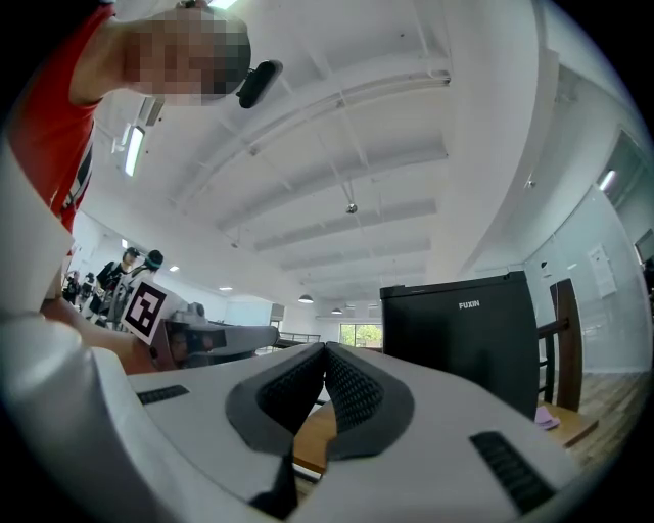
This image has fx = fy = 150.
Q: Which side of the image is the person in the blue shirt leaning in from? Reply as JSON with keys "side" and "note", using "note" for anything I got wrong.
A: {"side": "left", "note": "The shirt is red, not blue."}
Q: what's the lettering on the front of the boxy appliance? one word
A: FUXIN
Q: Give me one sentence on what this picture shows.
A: A fisheye view over a light gray gripper with dark textured fingers, with a small black fridge ahead on the right, a person in red leaning in at upper left, and a large white-ceilinged room behind.
Q: Estimate how far from the lens the spot at pixel [191, 210] is. Round it.
A: Its depth is about 3.3 metres.
